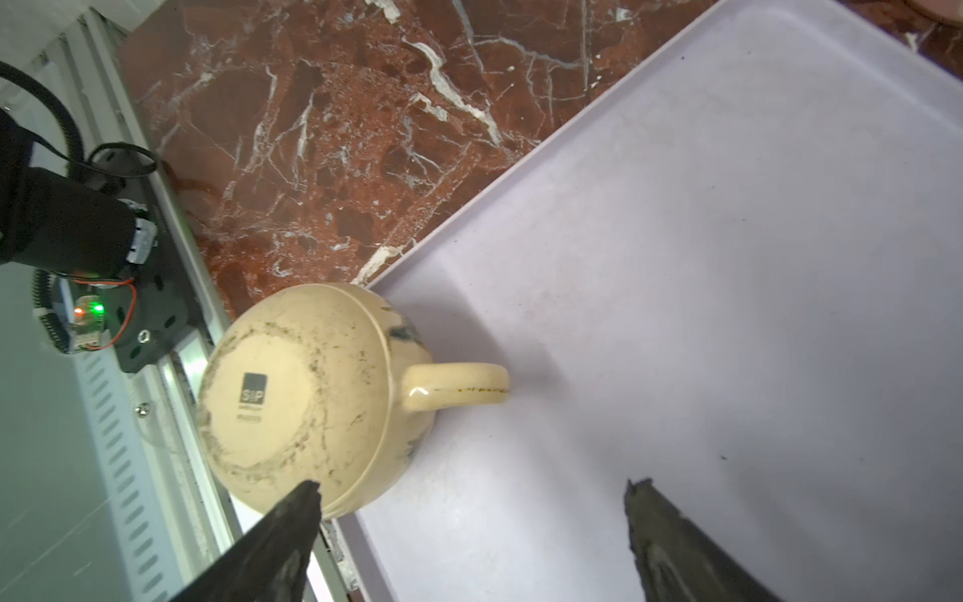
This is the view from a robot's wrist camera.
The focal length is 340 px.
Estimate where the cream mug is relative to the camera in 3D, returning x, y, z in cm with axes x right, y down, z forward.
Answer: (-5.8, 3.2, 12.3)
